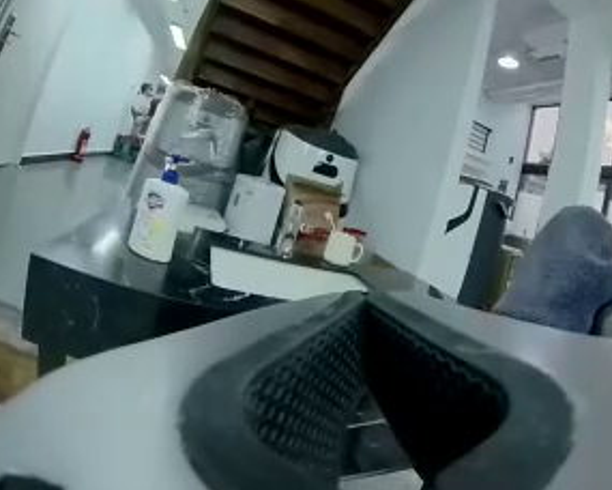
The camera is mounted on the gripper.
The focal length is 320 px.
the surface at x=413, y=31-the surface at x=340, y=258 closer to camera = surface at x=340, y=258
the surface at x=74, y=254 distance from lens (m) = 0.5
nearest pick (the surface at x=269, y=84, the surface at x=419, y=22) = surface at x=419, y=22
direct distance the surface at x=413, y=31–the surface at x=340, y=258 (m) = 1.8
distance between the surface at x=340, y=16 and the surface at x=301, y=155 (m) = 1.1
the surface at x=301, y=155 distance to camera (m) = 1.9
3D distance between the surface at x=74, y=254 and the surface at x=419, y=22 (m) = 2.3
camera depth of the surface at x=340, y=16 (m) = 1.8
